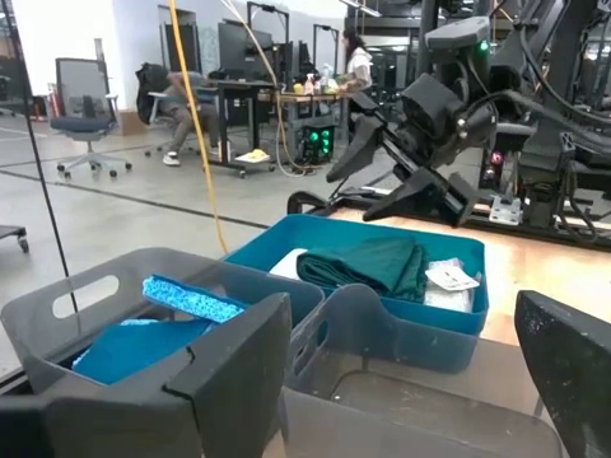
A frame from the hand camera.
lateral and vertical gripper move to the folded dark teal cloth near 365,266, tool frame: left 8 mm and down 102 mm
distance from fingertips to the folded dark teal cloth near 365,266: 269 mm
